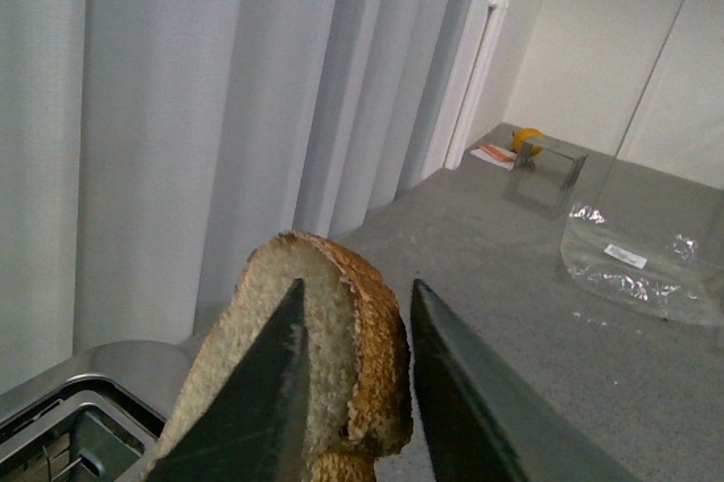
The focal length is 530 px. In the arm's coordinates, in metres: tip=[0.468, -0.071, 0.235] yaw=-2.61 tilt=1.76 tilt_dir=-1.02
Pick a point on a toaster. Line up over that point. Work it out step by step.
Toaster: at (66, 432)
Going straight down, the gripper lands at: (344, 291)
Error right in the picture ~ -0.099 m
Error up in the picture ~ 0.092 m (measured in the arm's xy plane; from this camera angle, the point appears below the landing spot)
Picture right, in the arm's axes = (cos(yaw), sin(yaw)) = (cos(-2.61), sin(-2.61)) = (-0.862, -0.507)
Picture up, in the arm's axes = (-sin(yaw), cos(yaw)) = (0.507, -0.862)
Move = error right * picture right + error up * picture up = -0.099 * (-0.862, -0.507) + 0.092 * (0.507, -0.862) = (0.132, -0.029) m
New position = tip + move = (0.468, -0.071) + (0.132, -0.029) = (0.600, -0.100) m
Length of the move = sqrt(0.132**2 + (-0.029)**2) = 0.135 m
Lined up to begin with (within 0.02 m)? 0.135 >= 0.02, so no
